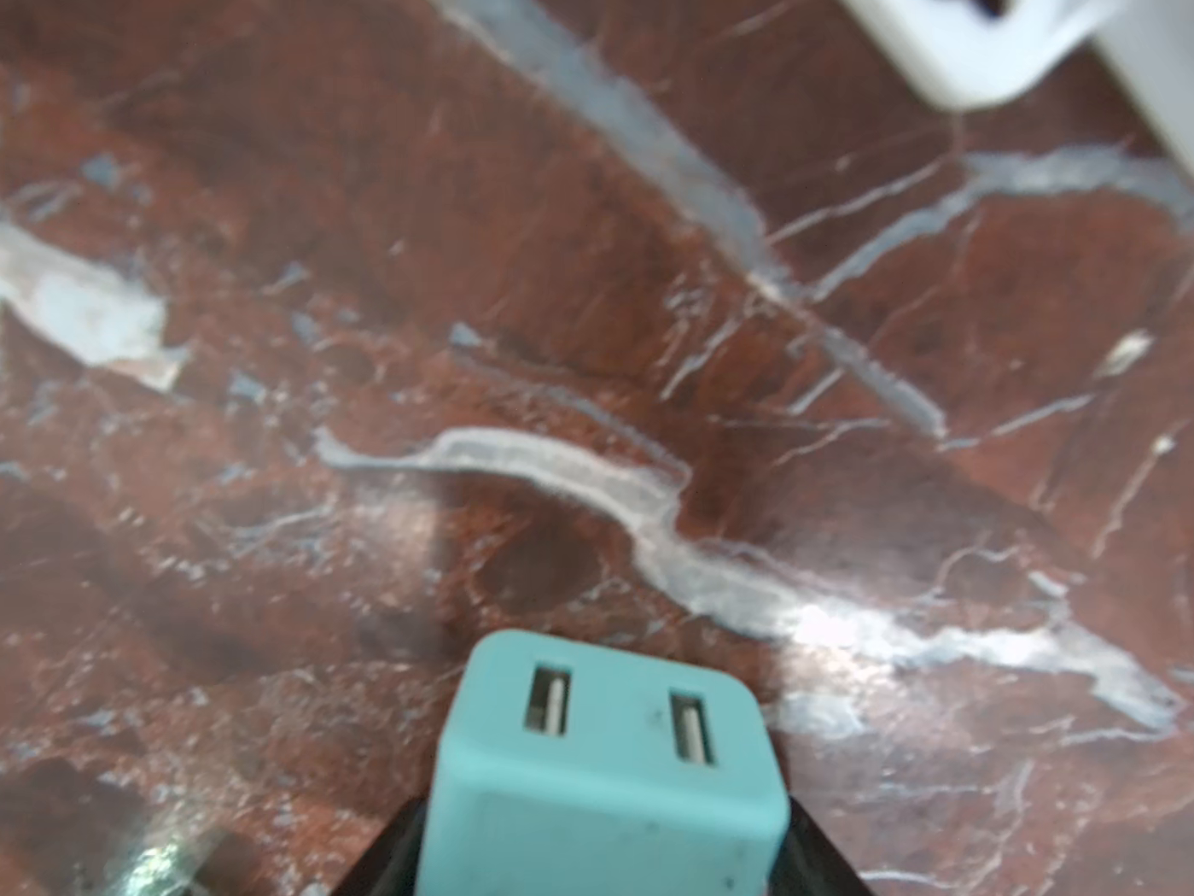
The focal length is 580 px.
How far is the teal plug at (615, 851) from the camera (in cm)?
6.6
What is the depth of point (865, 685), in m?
0.09
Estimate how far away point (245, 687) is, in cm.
8.8
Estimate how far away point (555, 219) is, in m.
0.06
